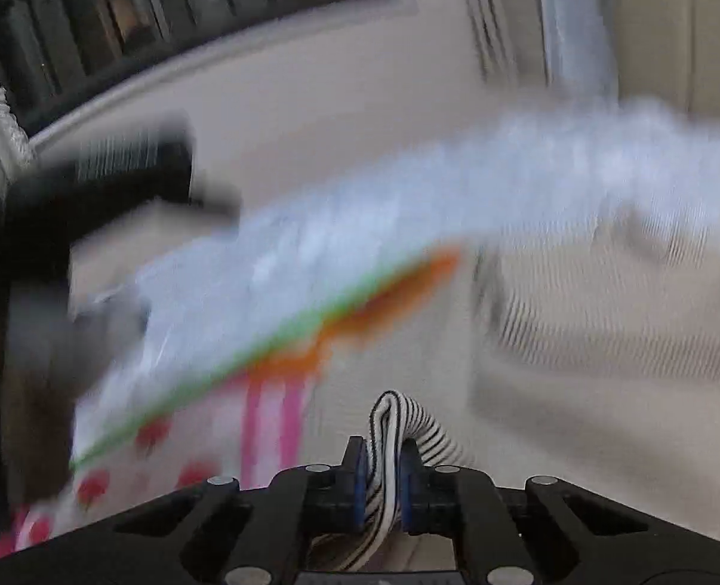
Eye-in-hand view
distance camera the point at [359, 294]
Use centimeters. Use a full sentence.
The distance between the lens and the point at [359, 294] is 38.9 centimeters.
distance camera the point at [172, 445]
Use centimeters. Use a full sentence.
The distance between the lens and the point at [172, 445] is 29.1 centimeters.
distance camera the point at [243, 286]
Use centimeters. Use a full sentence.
The distance between the lens and the point at [243, 286] is 46.4 centimeters.
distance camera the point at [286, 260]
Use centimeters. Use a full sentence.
The distance between the lens and the point at [286, 260] is 48.5 centimeters.
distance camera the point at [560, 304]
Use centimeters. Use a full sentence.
The distance between the lens and the point at [560, 304] is 24.2 centimeters.
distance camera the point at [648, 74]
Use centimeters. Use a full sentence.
The distance between the lens and the point at [648, 74] is 63.3 centimeters.
